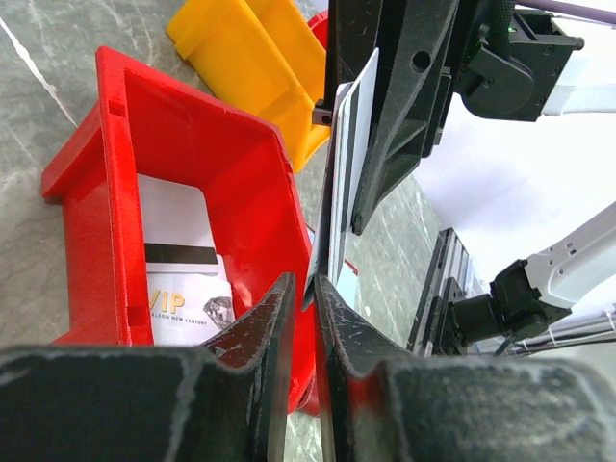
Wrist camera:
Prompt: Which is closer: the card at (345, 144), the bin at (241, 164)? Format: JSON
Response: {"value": "card"}

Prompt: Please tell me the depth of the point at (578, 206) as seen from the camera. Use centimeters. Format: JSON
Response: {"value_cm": 69.8}

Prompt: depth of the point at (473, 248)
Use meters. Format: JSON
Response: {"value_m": 0.819}

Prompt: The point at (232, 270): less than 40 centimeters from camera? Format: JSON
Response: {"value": true}

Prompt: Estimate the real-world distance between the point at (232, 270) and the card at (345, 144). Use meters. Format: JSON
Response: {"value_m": 0.169}

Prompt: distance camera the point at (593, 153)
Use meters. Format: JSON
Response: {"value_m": 0.653}

